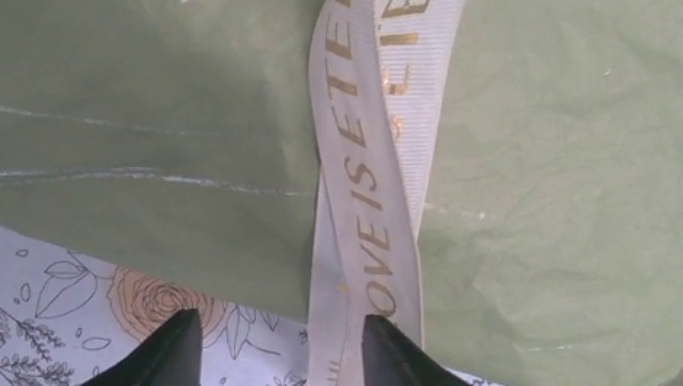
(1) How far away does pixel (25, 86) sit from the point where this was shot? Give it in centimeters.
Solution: 11.9 centimeters.
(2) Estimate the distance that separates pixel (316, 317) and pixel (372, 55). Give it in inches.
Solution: 3.0 inches.
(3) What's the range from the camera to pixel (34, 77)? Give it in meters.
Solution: 0.118 meters.
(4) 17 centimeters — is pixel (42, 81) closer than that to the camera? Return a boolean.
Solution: True
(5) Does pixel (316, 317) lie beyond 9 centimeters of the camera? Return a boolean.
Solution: True
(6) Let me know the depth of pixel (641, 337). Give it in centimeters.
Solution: 17.6 centimeters.
